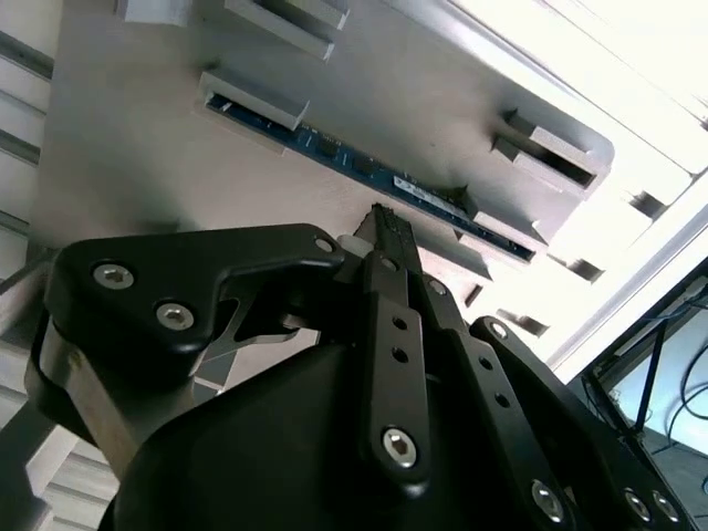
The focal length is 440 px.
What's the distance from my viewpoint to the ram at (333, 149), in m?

Approx. 0.165 m.

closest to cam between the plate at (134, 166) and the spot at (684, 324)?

The plate at (134, 166).

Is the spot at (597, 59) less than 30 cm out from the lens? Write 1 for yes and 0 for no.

1

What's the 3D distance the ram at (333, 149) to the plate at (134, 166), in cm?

Approx. 8.8 cm.

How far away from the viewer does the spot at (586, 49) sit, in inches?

Approx. 6.5 in.

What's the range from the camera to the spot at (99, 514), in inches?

Approx. 12.7 in.

